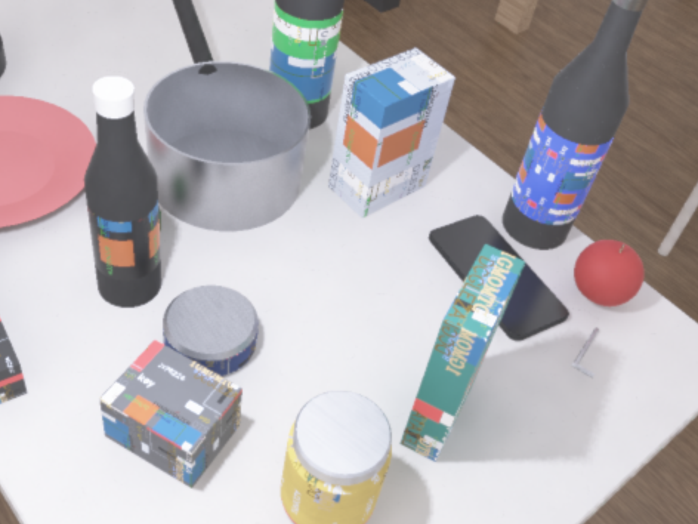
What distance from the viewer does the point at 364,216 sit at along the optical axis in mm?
911

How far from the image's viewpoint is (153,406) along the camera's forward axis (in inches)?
25.78

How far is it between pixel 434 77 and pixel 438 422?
355 mm

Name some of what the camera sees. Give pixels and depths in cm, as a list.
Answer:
- box (172,412): 65.4 cm
- bottle (122,202): 68.7 cm
- pot (224,131): 97.2 cm

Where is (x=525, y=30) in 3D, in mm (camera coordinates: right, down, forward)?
(604, -791, 2827)

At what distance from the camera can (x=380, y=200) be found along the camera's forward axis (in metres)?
0.91

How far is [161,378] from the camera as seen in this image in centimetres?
67.3

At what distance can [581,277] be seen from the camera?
0.85m

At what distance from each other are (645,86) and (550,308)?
2.09 meters

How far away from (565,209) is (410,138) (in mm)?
179

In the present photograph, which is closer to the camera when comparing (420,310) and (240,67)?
(420,310)

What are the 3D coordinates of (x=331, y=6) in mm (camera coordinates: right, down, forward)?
(-18, -272, 884)

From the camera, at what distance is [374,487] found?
0.62 metres

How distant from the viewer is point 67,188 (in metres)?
0.86

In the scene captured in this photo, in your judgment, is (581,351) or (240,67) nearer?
(581,351)

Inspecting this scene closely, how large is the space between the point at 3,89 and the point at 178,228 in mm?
302

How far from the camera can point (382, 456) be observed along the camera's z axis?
606 mm
